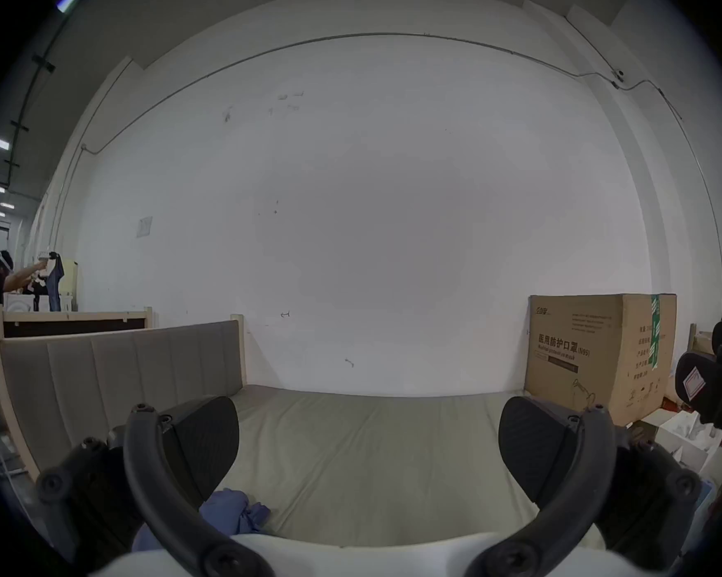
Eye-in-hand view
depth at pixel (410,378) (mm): 1046
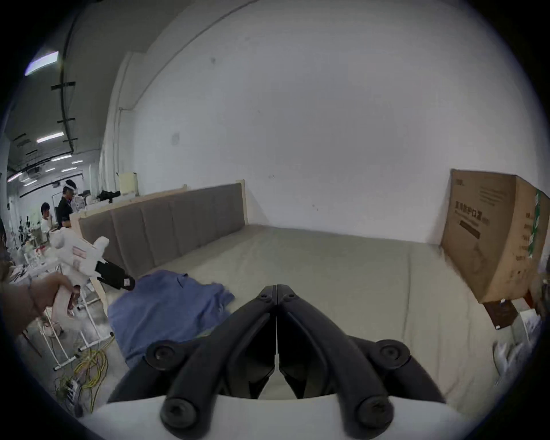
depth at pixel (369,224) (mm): 921
